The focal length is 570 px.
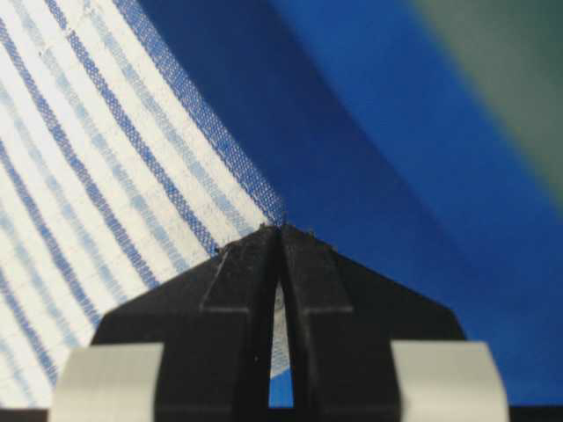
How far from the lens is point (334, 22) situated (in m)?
0.258
